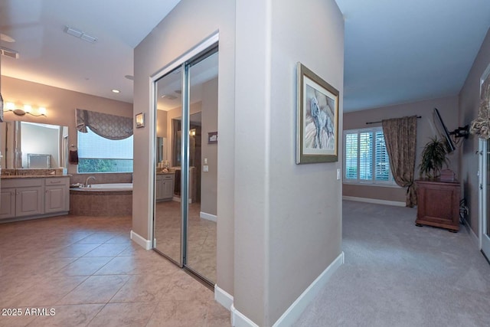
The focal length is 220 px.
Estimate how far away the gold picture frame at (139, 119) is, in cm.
311.7
